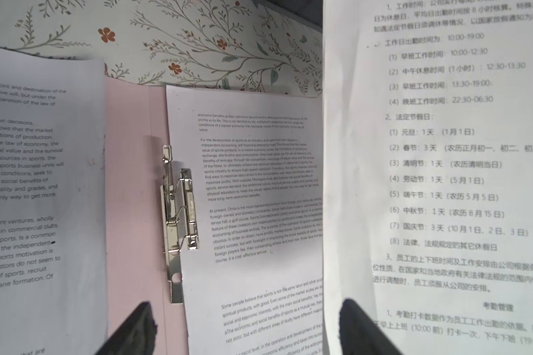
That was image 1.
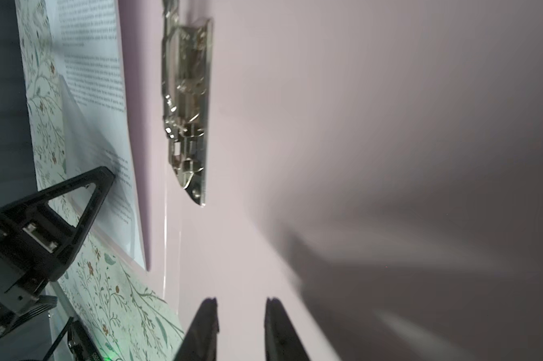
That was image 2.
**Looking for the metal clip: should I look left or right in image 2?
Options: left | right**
left

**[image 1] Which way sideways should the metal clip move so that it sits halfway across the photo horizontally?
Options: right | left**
right

